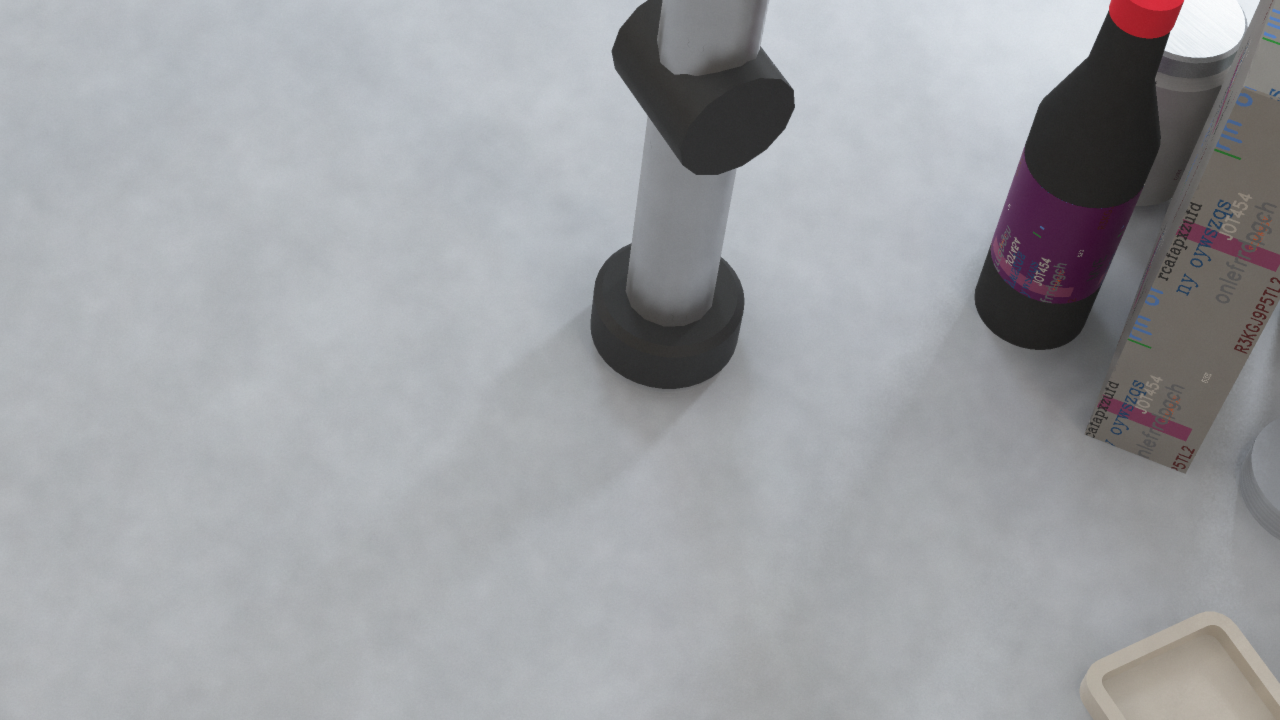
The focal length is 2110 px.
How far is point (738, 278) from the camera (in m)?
1.066
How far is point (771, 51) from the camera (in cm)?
120.4
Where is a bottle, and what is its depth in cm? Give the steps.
Pixel: (1077, 183)
Endpoints: (1024, 146), (1142, 188)
Size in the image = √((1142 − 1024)² + (188 − 146)²) = 125 px
Physical size ≈ 5.9 cm
Depth = focal length × physical size ÷ size in the image = 2110 × 5.9 ÷ 125 = 99.6 cm
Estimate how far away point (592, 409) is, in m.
1.050
